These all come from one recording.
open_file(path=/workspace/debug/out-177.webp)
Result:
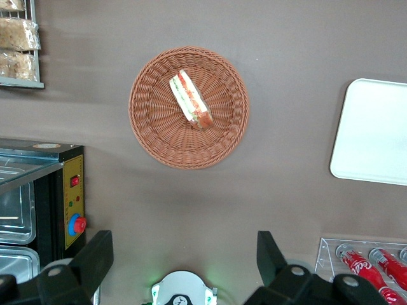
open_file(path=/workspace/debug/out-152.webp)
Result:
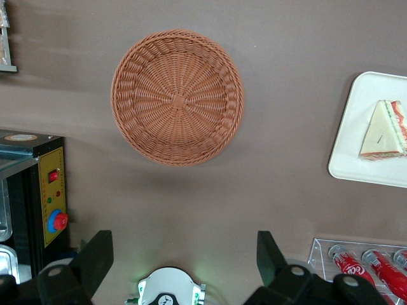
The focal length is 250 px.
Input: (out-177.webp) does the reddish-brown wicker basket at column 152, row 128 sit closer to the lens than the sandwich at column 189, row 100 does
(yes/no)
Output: No.
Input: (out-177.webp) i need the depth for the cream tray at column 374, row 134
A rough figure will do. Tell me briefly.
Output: About 650 mm from the camera.
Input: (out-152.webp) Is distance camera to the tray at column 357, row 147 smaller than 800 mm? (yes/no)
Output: Yes.
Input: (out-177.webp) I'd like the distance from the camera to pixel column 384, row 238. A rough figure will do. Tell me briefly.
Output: Approximately 716 mm.
